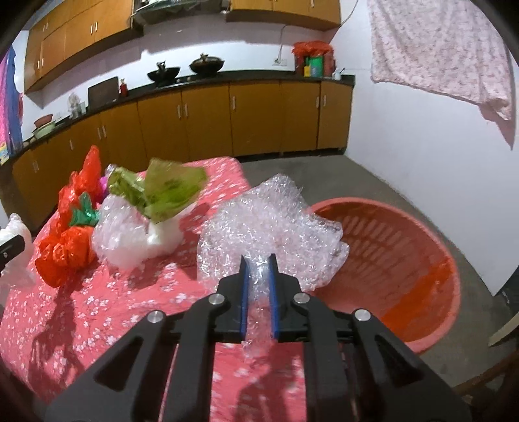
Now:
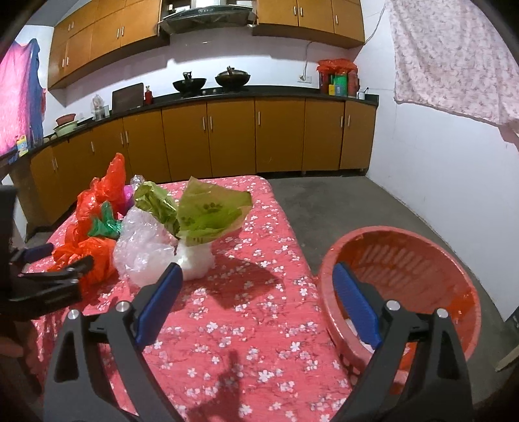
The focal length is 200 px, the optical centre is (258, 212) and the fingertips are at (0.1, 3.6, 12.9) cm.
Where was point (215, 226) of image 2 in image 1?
[176, 201]
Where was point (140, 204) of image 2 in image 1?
[113, 190]
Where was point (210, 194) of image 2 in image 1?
[169, 172]
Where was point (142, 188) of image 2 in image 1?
[114, 175]
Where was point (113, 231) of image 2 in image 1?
[92, 220]
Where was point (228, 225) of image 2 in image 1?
[188, 199]
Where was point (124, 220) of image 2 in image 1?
[101, 208]
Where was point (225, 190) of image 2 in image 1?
[183, 167]
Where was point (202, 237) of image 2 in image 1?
[165, 210]
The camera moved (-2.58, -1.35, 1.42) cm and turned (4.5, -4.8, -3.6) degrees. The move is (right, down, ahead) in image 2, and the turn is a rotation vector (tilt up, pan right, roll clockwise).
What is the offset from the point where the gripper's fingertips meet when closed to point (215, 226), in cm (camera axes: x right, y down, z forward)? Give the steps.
Same point in image 1: (176, 201)
Lens distortion: too large to triangulate
Depth by eye ≈ 18.2 cm
Right of the camera ≈ -4.0 cm
Down from the camera ≈ 1.4 cm
Offset = (right, down, depth) − fingertips = (-4.0, 1.4, 18.2) − (0.1, 3.6, 12.9) = (-4.1, -2.2, 5.3) cm
Would the fingertips close on that exact spot? no
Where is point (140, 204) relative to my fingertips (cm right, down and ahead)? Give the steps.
Same point in image 1: (113, 190)
Lens distortion: too large to triangulate
Depth by eye ≈ 22.1 cm
Right of the camera ≈ -14.9 cm
Down from the camera ≈ -1.0 cm
Offset = (right, down, depth) − fingertips = (-14.9, -1.0, 22.1) − (0.1, 3.6, 12.9) = (-15.0, -4.6, 9.2) cm
Would the fingertips close on that exact spot? no
